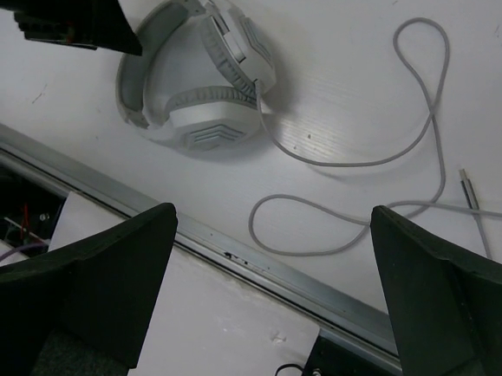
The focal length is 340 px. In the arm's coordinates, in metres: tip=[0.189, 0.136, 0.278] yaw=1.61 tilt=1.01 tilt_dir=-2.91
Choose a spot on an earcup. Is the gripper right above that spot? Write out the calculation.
Earcup: at (212, 42)
Going straight down, the gripper lands at: (345, 207)
Offset right in the image ≈ -0.123 m
Offset up in the image ≈ 0.173 m
Image right, in the arm's axes = (cos(yaw), sin(yaw)) = (cos(1.61), sin(1.61)) = (-0.039, 0.999)
Image up, in the arm's axes = (-sin(yaw), cos(yaw)) = (-0.999, -0.039)
Move = offset right · image right + offset up · image up = -0.123 · (-0.039, 0.999) + 0.173 · (-0.999, -0.039) = (-0.168, -0.130) m
Goal = tip + move = (0.189, 0.136) + (-0.168, -0.130) = (0.021, 0.006) m
Distance to move = √((-0.168)² + (-0.130)²) = 0.212 m
Lined up (within 0.02 m)? 0.212 ≥ 0.02, so no
